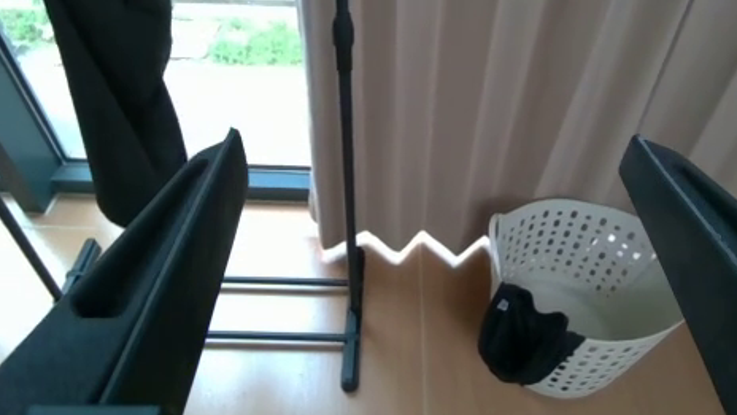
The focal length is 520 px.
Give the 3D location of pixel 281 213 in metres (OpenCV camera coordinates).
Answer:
(-0.255, 0.016, 1.562)

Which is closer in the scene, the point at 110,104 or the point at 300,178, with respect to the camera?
the point at 110,104

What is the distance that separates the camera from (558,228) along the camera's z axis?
1251 mm

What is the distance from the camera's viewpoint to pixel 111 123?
2.435ft

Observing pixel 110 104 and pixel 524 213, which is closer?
pixel 110 104

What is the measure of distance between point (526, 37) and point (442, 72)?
0.601 ft

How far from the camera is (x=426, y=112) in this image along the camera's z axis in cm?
112.6

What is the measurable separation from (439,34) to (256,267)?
0.807 meters

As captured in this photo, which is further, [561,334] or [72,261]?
[72,261]

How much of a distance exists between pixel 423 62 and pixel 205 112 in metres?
0.781

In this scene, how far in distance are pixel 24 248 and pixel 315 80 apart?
754mm

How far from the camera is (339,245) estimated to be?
4.854 ft

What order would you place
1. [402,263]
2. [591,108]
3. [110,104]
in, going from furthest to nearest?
[402,263] > [591,108] > [110,104]

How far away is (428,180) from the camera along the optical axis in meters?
1.304

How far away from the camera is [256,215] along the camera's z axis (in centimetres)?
155.6

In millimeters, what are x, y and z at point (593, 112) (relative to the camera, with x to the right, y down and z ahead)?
(480, -204, 1058)

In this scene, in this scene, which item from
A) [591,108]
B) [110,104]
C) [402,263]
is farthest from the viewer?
[402,263]

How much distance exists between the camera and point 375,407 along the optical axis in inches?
47.12

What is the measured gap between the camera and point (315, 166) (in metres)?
1.252

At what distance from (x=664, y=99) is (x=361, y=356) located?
905 millimetres

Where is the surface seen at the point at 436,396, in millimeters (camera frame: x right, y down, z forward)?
(160, 438, 1213)

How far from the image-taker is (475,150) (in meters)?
1.160

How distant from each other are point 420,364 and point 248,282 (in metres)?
0.498
